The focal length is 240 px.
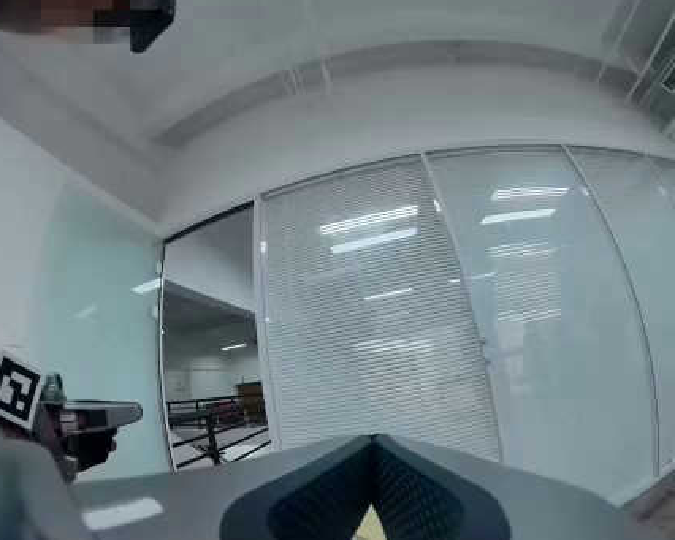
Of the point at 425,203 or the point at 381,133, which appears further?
the point at 381,133

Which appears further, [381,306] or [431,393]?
[381,306]

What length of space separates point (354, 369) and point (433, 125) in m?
1.738

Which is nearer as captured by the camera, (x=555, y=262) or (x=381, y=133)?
(x=555, y=262)

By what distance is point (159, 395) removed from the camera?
55.81 inches

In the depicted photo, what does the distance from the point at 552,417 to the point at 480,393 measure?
0.433m

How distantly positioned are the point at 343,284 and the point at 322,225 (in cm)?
41.5

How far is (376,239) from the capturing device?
1382mm

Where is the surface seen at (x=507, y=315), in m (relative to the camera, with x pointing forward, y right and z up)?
(1.023, 0.869, -0.206)

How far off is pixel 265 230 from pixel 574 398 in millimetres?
2102

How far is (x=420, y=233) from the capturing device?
1.327 m

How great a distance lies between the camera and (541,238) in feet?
3.667

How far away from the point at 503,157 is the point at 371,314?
138.9cm

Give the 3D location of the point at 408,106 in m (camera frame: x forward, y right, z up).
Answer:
(1.712, 0.501, 1.298)

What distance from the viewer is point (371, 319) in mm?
1220

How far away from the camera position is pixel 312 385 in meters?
1.169

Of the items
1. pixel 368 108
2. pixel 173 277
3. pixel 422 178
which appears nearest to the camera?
pixel 422 178

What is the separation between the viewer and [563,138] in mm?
1317

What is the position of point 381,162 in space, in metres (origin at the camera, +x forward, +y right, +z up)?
(1.563, 0.272, 0.724)

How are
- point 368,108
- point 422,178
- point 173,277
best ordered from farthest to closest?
point 173,277
point 368,108
point 422,178

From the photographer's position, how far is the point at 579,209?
1.109 meters

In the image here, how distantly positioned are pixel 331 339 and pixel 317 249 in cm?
54.6

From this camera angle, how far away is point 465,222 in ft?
4.170
